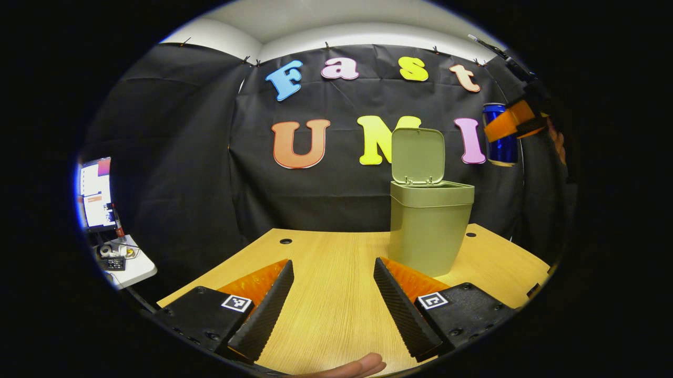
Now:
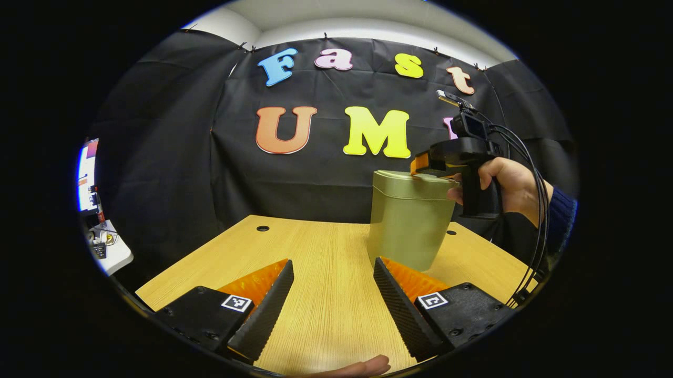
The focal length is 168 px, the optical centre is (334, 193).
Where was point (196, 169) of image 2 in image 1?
[216, 185]
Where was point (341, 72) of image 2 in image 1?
[348, 81]
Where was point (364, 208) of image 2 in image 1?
[384, 217]
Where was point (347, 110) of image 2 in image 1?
[359, 120]
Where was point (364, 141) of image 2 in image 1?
[379, 150]
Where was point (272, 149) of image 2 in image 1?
[290, 164]
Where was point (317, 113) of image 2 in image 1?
[331, 125]
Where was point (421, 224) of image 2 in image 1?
[439, 229]
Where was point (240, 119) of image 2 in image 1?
[255, 135]
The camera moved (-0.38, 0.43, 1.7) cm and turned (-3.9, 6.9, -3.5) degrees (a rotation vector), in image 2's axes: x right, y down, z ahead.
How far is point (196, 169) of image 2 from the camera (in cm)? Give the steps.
Same point in image 1: (216, 185)
Lens distortion: too large to triangulate
Depth ~ 63.2 cm
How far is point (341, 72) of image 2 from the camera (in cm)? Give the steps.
Same point in image 1: (348, 81)
Lens distortion: too large to triangulate
Depth ~ 75.4 cm
